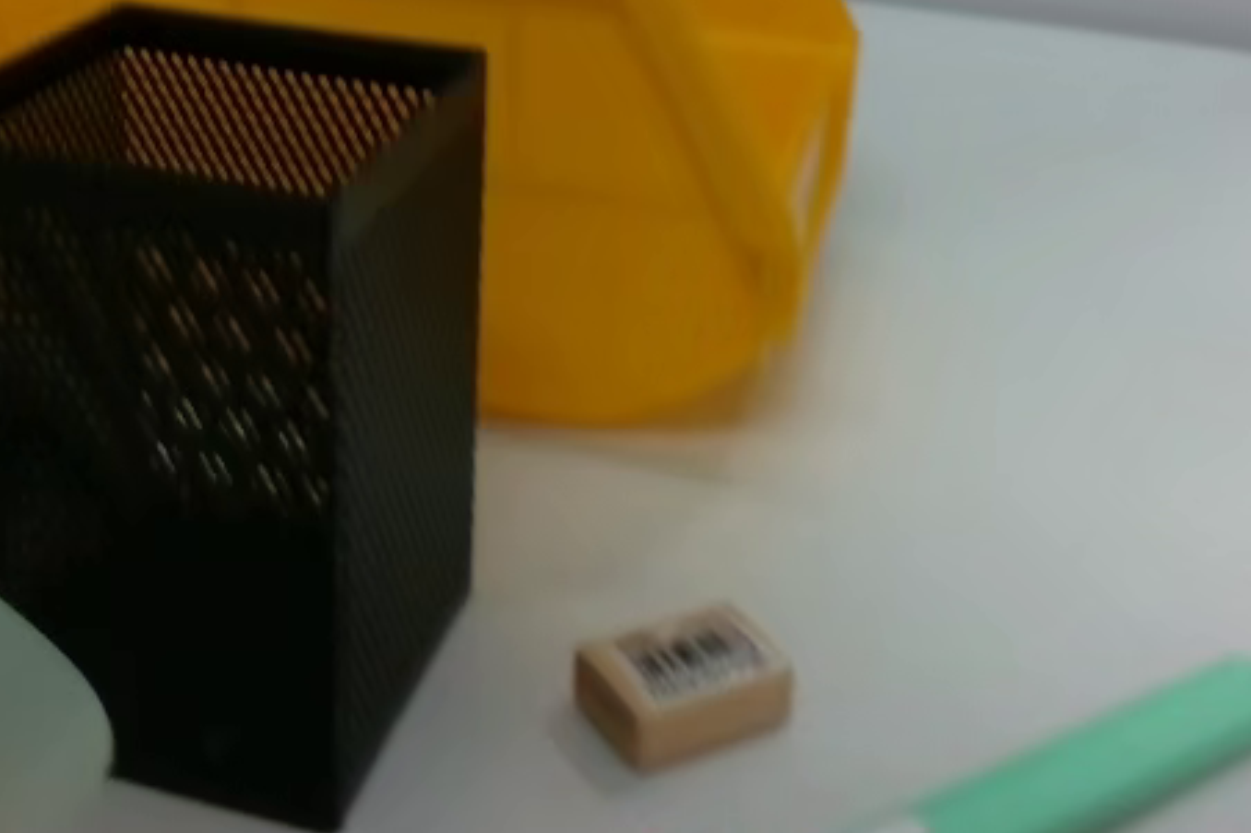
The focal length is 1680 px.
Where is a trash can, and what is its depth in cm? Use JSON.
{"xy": [411, 59], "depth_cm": 28.6}
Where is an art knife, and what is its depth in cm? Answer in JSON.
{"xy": [1089, 795], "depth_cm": 26.5}
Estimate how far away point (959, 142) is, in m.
0.554
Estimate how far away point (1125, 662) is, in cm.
31.1
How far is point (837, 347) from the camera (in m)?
0.422
